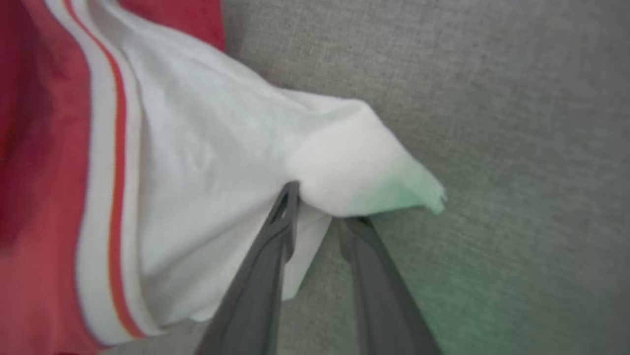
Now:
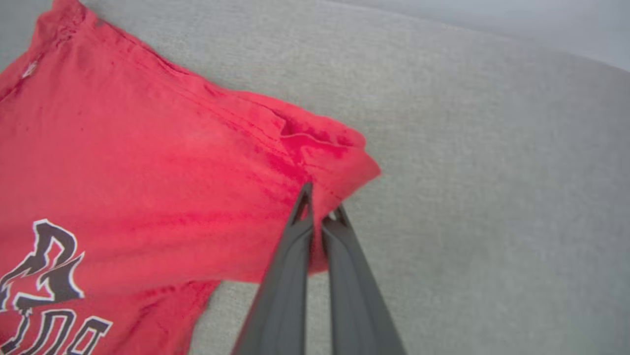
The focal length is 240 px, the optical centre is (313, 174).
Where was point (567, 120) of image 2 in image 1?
out of view
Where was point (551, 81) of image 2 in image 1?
out of view
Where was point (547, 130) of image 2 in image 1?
out of view
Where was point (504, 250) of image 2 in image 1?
out of view
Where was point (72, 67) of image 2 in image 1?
out of view
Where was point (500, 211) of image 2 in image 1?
out of view
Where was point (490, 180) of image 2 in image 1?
out of view
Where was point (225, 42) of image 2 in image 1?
out of view
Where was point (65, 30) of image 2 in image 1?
out of view
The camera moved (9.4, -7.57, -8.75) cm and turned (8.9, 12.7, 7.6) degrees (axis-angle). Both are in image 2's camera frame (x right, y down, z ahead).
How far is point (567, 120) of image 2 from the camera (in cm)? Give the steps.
In image 1: out of view, so can't triangulate
Depth by eye ≈ 20.5 cm
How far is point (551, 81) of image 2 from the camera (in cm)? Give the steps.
In image 1: out of view, so can't triangulate
Depth by eye ≈ 21.3 cm
